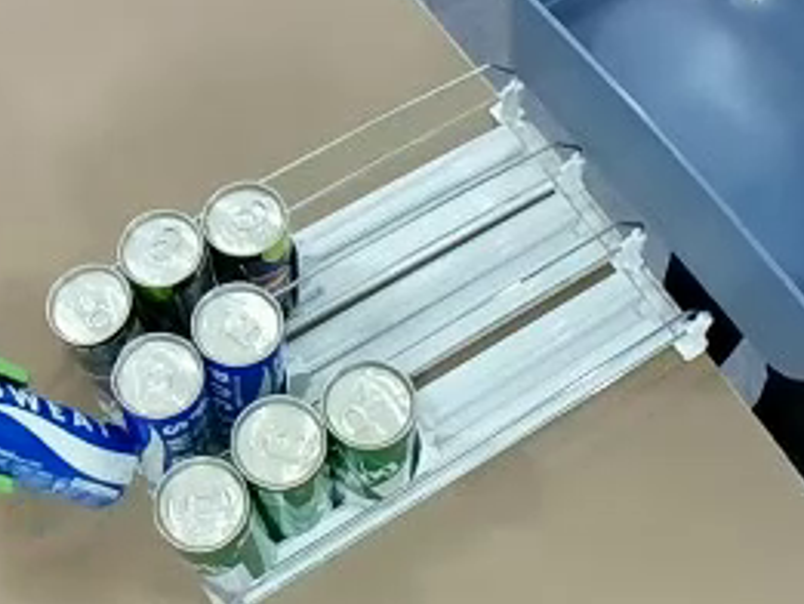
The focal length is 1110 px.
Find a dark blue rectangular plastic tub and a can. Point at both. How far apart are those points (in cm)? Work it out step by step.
Dark blue rectangular plastic tub: pixel (790, 87), depth ~ 60.4 cm
Can: pixel (281, 436), depth ~ 58.5 cm
Difference in the image plane ~ 34.7 cm
Depth difference = 60.4 - 58.5 = 1.9 cm
Distance = sqrt(difference in the image plane**2 + depth difference**2) = sqrt(34.7**2 + 1.9**2) = 34.8 cm
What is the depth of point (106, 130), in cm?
81.7
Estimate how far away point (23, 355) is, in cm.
74.7
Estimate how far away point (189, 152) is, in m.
0.812
